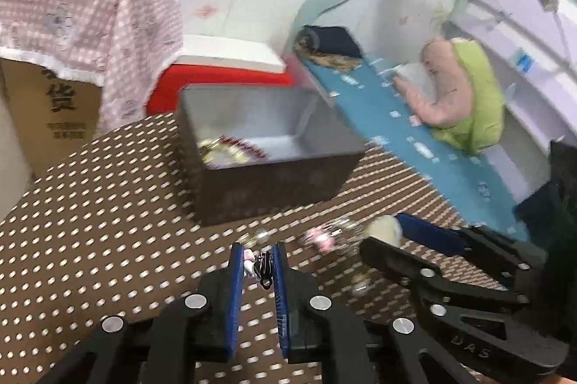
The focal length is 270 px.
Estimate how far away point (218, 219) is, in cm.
20.4
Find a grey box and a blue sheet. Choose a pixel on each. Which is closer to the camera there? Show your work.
Grey box: at (313, 176), depth ≈ 20.9 cm
Blue sheet: at (367, 98), depth ≈ 118.9 cm
Depths: 20.9 < 118.9
Closer: grey box
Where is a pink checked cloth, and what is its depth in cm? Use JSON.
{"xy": [94, 15], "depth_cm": 45.1}
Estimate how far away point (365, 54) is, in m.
1.59
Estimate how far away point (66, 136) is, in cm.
73.6
